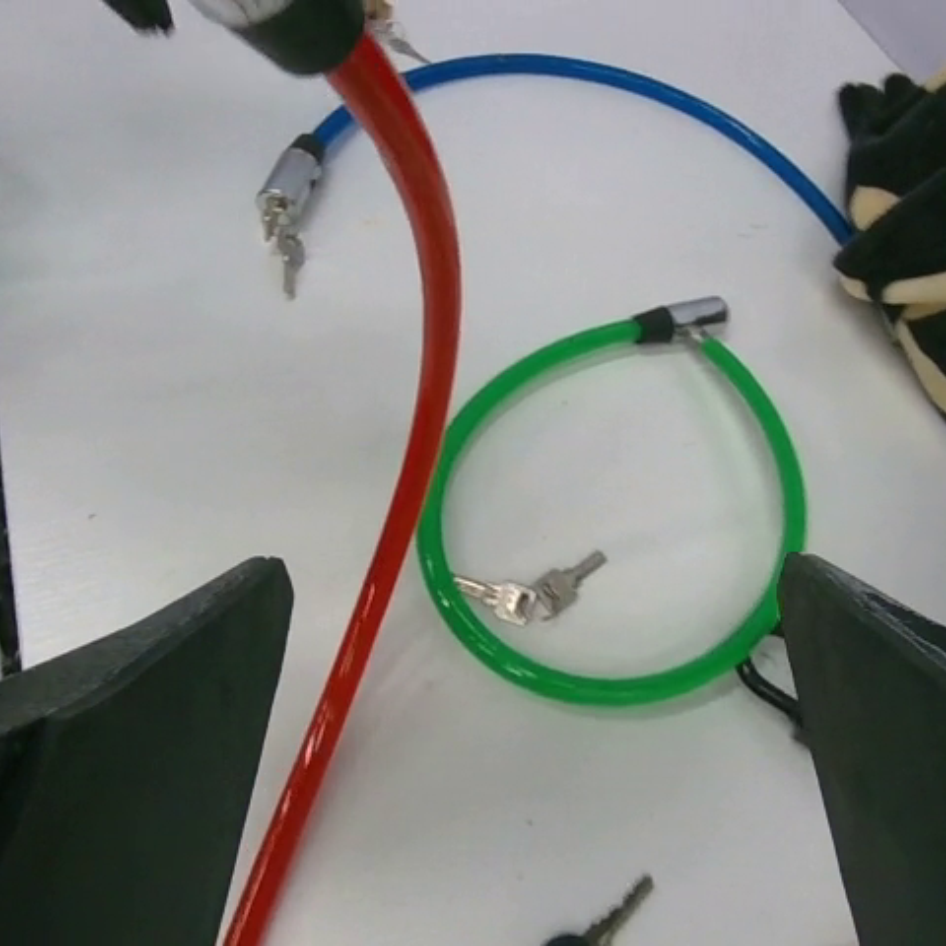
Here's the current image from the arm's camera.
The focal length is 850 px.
**How far must I translate sideways so my jaws align with the key located at x=556, y=586? No need to be exact.**
Lining my fingers up with the key located at x=556, y=586 takes a sideways move of 8 millimeters right.

**Along the approach direction, how far is the key located at x=556, y=586 past the fingertips? No need to be exact.**
Along where the gripper points, the separation between its tips and the key located at x=556, y=586 is 129 millimeters.

